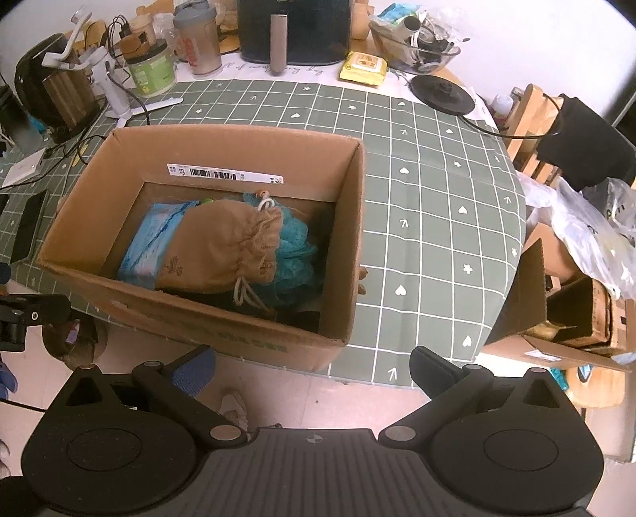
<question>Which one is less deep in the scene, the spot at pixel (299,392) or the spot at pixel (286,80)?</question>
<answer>spot at pixel (286,80)</answer>
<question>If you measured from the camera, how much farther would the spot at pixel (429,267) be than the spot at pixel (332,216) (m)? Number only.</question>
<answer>0.074</answer>
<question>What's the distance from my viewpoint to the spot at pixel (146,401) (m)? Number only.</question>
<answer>0.074</answer>
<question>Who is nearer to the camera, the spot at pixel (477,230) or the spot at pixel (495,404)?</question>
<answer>spot at pixel (495,404)</answer>
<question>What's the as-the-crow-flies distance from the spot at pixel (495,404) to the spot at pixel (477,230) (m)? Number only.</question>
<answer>0.389</answer>
